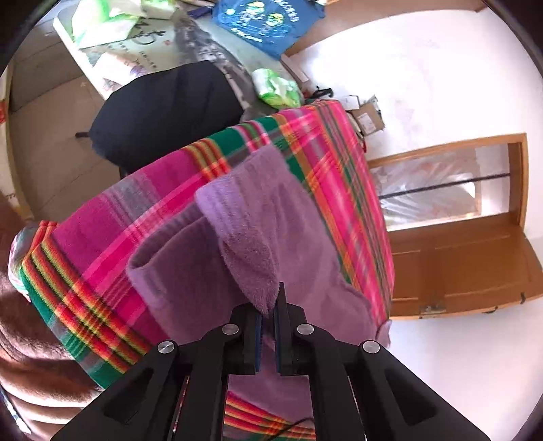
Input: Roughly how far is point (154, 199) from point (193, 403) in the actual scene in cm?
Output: 12 centimeters
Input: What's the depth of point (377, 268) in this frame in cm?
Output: 54 centimeters
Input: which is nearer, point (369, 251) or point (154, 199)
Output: Point (154, 199)
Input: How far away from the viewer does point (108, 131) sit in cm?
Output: 18 centimeters
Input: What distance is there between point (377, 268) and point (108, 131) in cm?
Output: 67 centimeters
